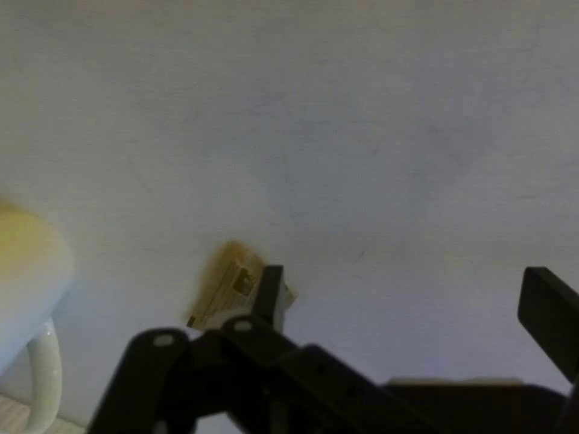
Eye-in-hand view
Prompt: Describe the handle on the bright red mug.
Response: The mug is white, not red; its handle is white and curved.

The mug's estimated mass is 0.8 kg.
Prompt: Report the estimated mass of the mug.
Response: The mug's estimated mass is 0.8 kg.

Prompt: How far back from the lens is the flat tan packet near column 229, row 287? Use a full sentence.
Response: The estimated depth of the flat tan packet near column 229, row 287 from the camera is 266 mm.

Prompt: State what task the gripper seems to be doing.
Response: Probably picking something up from the table

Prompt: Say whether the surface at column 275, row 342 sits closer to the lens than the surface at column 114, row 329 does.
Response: yes

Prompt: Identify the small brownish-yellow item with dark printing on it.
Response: It looks like a small printed packet.

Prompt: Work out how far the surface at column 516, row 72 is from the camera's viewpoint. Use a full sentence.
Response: The picture puts the surface at column 516, row 72 at a depth of 227 mm.

